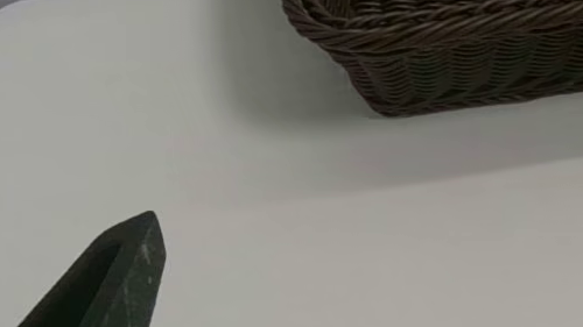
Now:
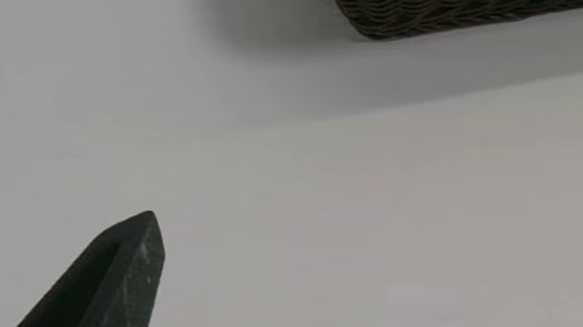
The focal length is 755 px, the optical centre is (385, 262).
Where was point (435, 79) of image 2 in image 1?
[445, 158]
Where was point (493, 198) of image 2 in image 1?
[499, 280]
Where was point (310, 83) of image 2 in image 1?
[324, 157]
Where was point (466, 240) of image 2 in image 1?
[472, 321]
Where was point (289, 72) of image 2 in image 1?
[303, 146]
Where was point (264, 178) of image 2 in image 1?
[276, 252]
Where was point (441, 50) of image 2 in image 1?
[451, 129]
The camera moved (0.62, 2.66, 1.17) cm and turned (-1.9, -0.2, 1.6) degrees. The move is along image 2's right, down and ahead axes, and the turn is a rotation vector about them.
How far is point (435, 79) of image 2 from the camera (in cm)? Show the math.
In image 1: (445, 158)
Lens distortion: small
With the camera's turn undone = (445, 158) rotated by (1.9, 0.2, -1.6) degrees = (445, 131)
Disparity in y = 131 - 79 = 52 px
Pixels from centre = 131 - 262 = -131 px
Depth = (focal length * move down - pixels from centre * move ahead) / disparity = (755 * 2.66 - (-131) * 1.17) / 52 = (2008.3 - (-153.27)) / 52 = 2161.57 / 52 = 41.6 cm
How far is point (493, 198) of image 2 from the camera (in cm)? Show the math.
In image 1: (499, 280)
Lens distortion: small
With the camera's turn undone = (499, 280) rotated by (1.9, 0.2, -1.6) degrees = (502, 252)
Disparity in y = 252 - 198 = 54 px
Pixels from centre = 252 - 262 = -10 px
Depth = (focal length * move down - pixels from centre * move ahead) / disparity = (755 * 2.66 - (-10) * 1.17) / 54 = (2008.3 - (-11.7)) / 54 = 2020 / 54 = 37.4 cm
